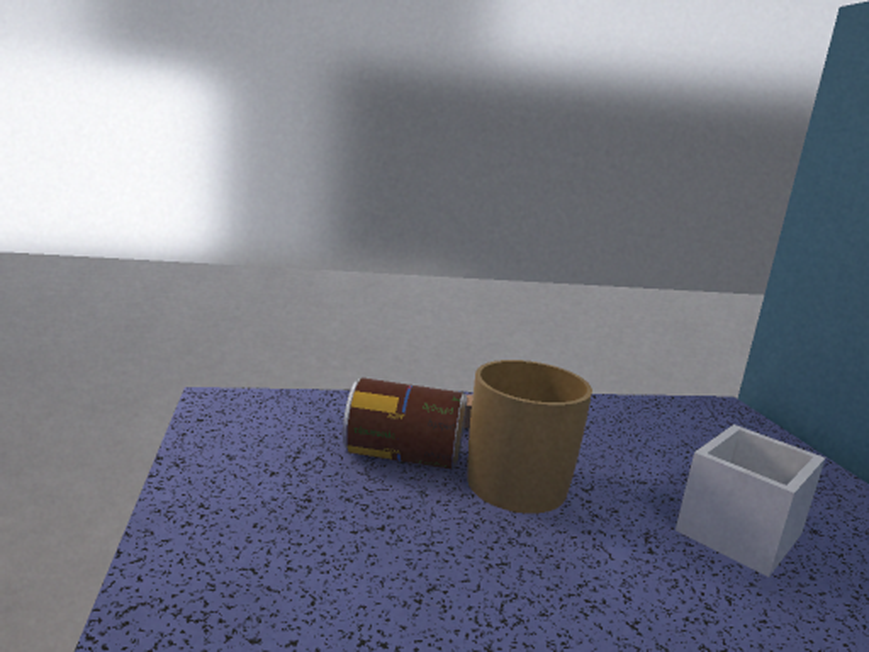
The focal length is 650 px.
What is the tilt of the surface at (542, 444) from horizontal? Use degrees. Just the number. 88
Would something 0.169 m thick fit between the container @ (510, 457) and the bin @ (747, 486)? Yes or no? no
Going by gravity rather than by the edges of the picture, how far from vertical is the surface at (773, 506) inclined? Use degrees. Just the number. 0
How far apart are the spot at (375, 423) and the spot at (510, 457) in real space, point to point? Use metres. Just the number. 0.129
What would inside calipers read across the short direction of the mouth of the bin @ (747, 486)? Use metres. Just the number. 0.063
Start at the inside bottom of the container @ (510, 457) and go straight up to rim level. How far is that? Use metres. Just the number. 0.103
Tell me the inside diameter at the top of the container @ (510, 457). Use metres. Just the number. 0.096
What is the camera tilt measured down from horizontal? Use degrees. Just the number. 17
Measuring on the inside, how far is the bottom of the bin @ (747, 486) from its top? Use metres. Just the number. 0.069
